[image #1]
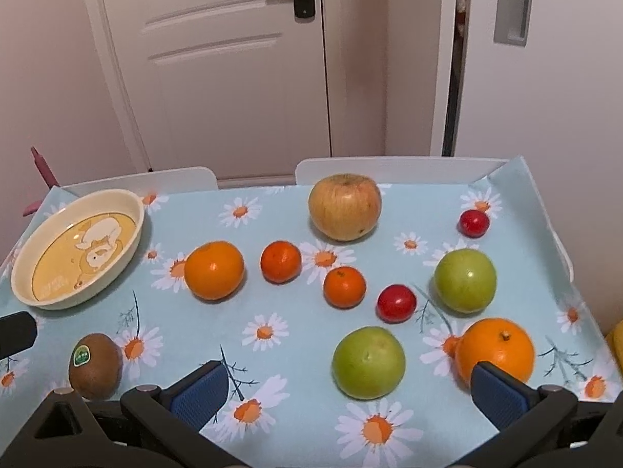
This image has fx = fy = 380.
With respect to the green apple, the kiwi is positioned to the left in the frame.
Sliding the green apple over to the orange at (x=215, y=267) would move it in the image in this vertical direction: up.
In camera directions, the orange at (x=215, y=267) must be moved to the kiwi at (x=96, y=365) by 92 millimetres left, 82 millimetres down and 65 millimetres back.
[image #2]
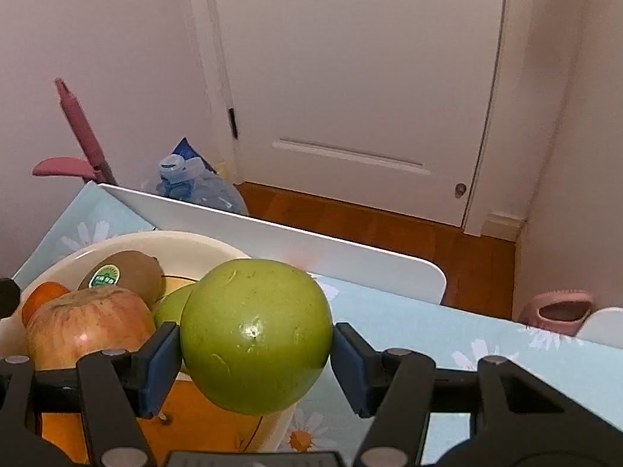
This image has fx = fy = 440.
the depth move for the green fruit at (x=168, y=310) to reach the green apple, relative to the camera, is closer
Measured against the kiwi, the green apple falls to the right in the image.
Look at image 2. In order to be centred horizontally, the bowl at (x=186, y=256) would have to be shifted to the right.
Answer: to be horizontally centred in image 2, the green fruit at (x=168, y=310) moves right.
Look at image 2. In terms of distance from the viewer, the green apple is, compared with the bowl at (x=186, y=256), closer.
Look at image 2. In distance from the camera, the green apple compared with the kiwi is closer.
